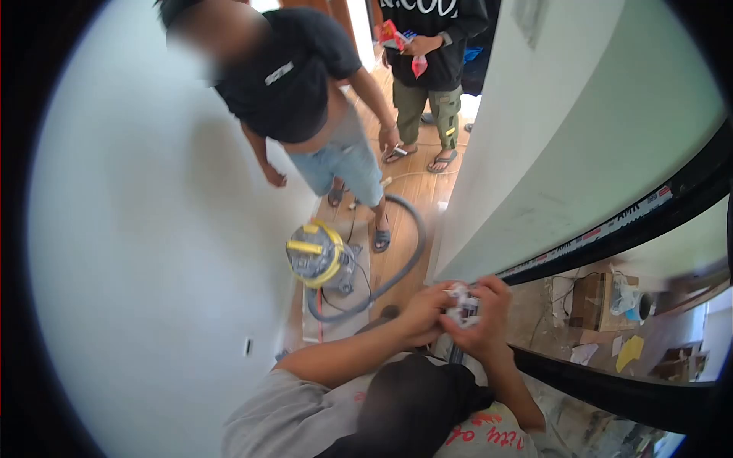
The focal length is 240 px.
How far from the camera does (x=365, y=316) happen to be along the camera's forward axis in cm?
132.9

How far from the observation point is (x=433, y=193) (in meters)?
1.536

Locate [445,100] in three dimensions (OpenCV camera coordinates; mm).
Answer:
(275, -620, 953)

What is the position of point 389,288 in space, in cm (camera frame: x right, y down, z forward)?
(1.6, 33.0, 137.4)

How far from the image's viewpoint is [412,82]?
36.28 inches

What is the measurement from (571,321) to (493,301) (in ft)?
5.331

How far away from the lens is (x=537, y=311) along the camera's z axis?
1.326 m

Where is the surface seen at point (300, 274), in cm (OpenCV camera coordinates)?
(-39.8, 19.1, 101.8)

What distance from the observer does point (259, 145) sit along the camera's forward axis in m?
0.747

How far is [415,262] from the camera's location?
1435 millimetres

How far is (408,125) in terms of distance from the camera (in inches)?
51.73

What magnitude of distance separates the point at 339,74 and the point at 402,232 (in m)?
1.073

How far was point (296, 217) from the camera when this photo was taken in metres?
1.441

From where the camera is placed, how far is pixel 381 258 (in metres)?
1.416
